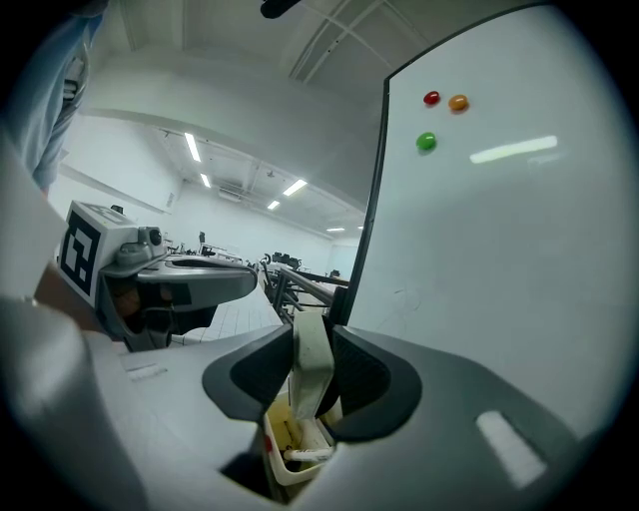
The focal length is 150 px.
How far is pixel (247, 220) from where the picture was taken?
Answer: Approx. 511.5 centimeters
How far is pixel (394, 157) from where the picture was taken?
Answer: Approx. 20.7 centimeters
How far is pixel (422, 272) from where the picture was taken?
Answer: Approx. 14.1 centimeters
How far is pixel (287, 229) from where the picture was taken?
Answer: Approx. 545.7 centimeters
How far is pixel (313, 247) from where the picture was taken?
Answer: Approx. 573.8 centimeters
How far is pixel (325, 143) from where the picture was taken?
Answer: Approx. 175.3 centimeters
